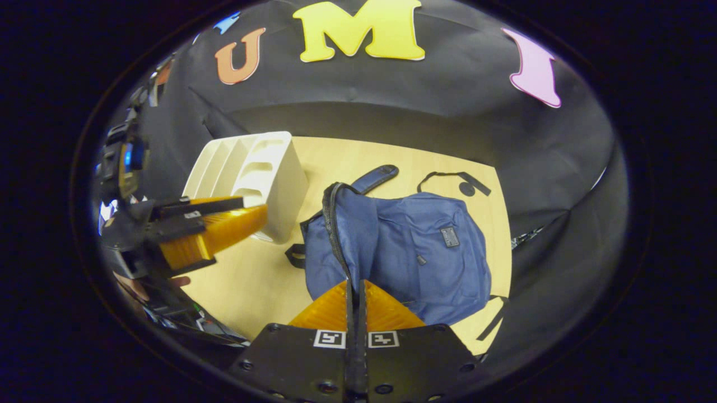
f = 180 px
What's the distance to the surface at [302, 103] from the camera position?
51 cm
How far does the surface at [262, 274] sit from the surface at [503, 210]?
74 cm
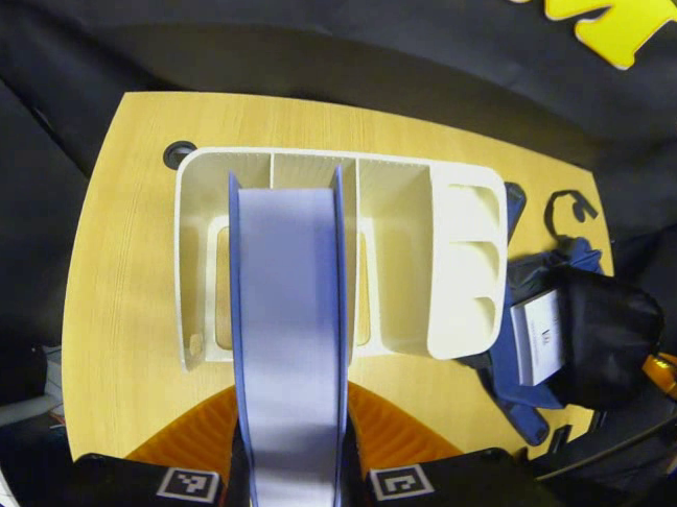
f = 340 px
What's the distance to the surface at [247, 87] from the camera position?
48 cm
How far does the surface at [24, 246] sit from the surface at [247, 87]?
68 cm
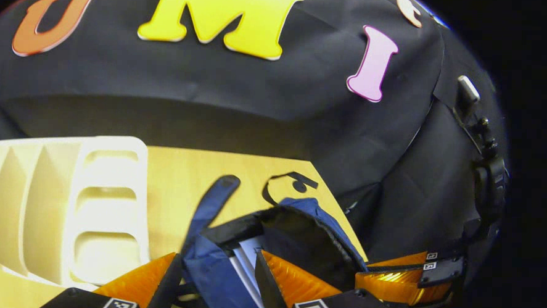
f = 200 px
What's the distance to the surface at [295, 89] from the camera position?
51 cm
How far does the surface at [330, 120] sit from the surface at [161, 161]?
53 cm
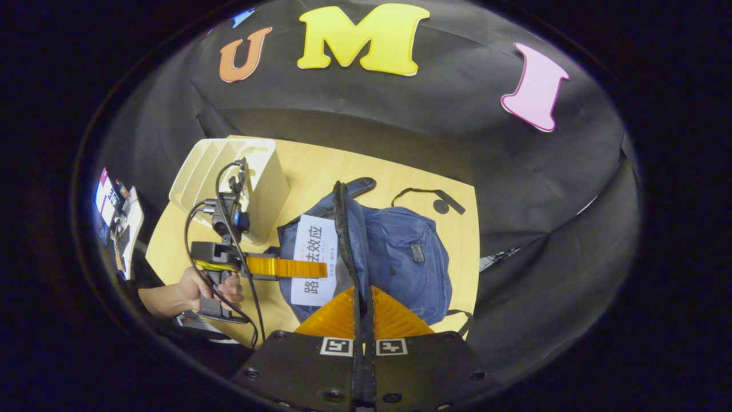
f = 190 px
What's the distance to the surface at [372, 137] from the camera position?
57 cm
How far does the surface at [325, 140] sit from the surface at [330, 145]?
3 cm
